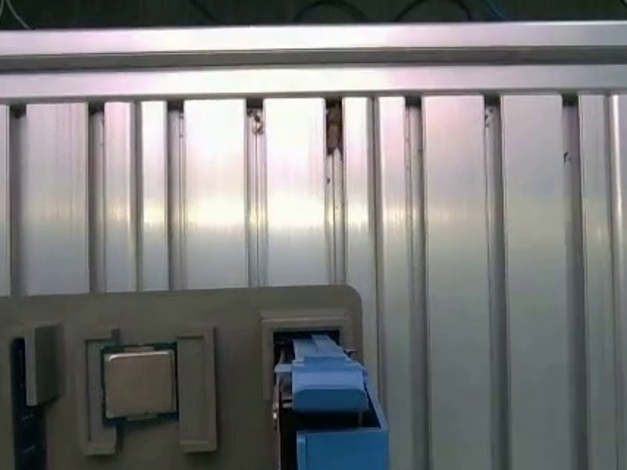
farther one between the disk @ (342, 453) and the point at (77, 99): The point at (77, 99)
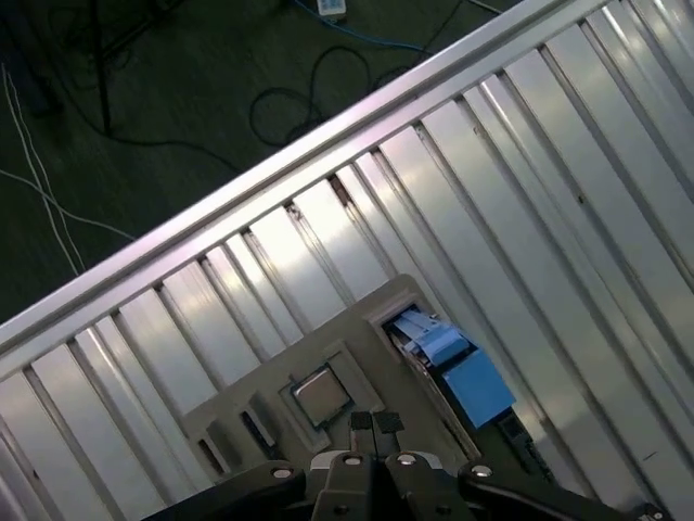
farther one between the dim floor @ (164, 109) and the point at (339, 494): The dim floor @ (164, 109)
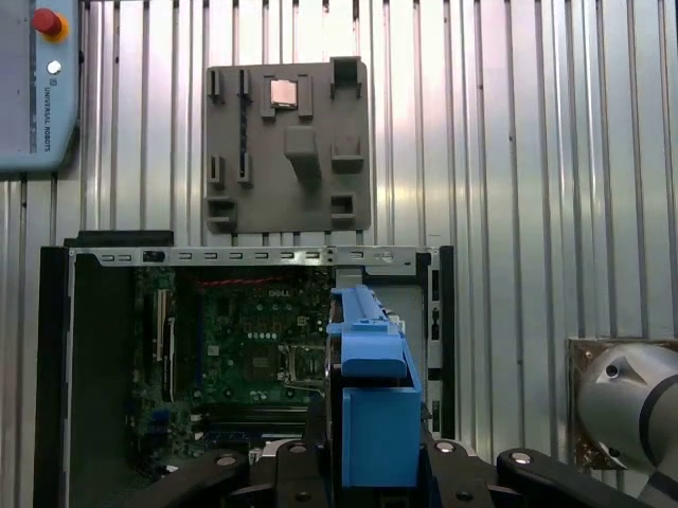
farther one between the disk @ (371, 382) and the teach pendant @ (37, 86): The teach pendant
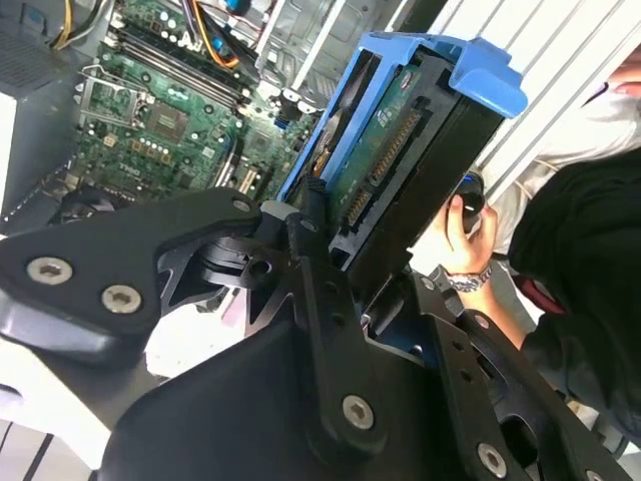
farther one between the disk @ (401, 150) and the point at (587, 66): The point at (587, 66)
